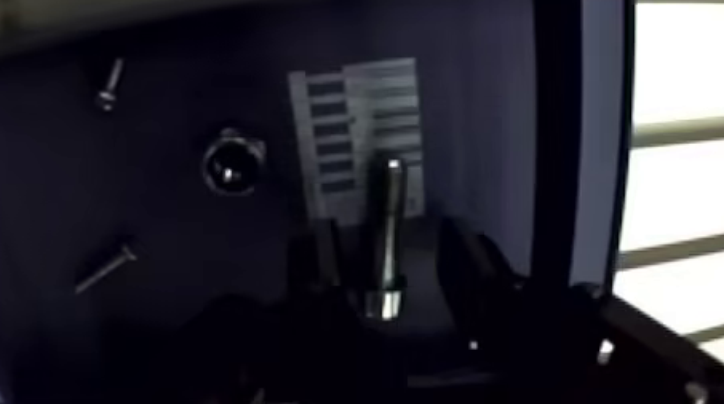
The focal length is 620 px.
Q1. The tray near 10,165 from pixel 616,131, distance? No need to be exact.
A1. 18 cm

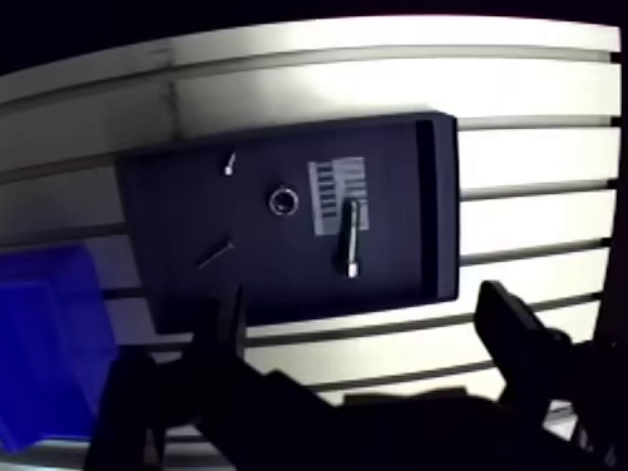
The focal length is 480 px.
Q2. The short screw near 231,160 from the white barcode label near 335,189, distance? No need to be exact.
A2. 7 cm

